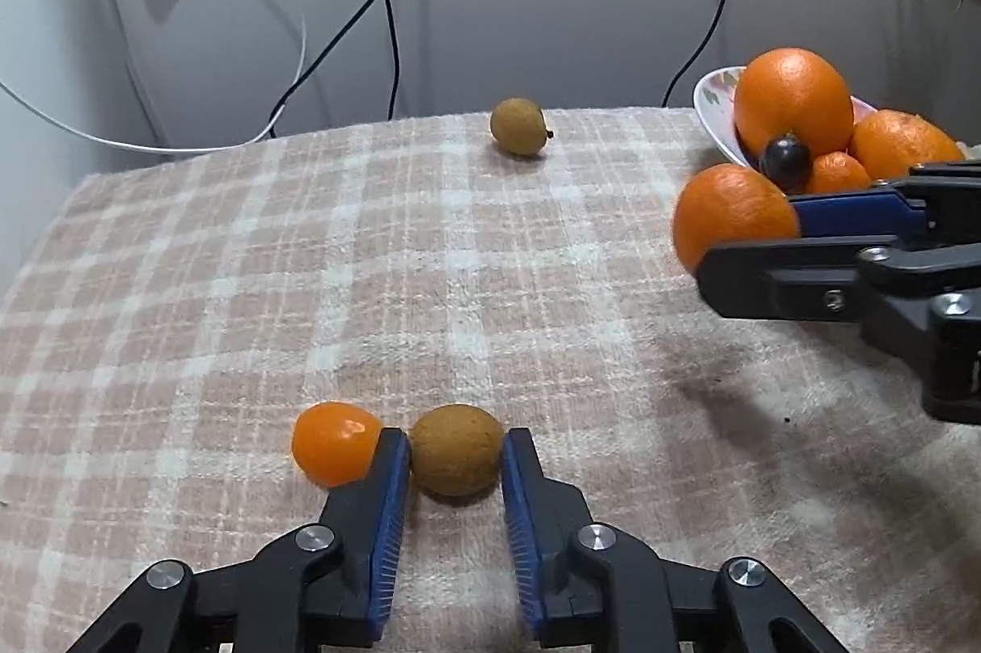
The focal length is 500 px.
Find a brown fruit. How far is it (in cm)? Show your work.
Position in the image: (454, 440)
Endpoints: (449, 496), (459, 404)
Apparent size = √((459 - 449)² + (496 - 404)²) = 93 px
Physical size ≈ 2.4 cm
Distance from the camera = focal length × physical size / apparent size = 500 × 2.4 / 93 = 12.9 cm
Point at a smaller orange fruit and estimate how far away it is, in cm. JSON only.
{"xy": [336, 436], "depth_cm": 12.3}
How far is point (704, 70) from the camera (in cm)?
39.0
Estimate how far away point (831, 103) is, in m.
0.164
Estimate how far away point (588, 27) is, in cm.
36.1
